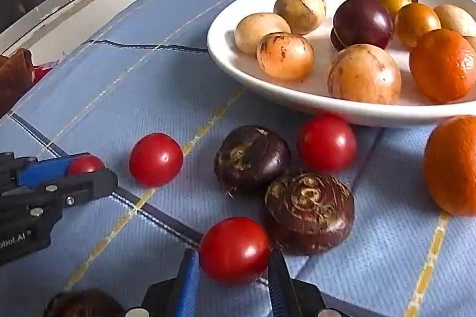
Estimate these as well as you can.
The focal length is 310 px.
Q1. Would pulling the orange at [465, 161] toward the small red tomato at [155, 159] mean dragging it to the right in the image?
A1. No.

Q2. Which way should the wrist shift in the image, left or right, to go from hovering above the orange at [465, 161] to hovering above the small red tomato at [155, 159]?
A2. Left.

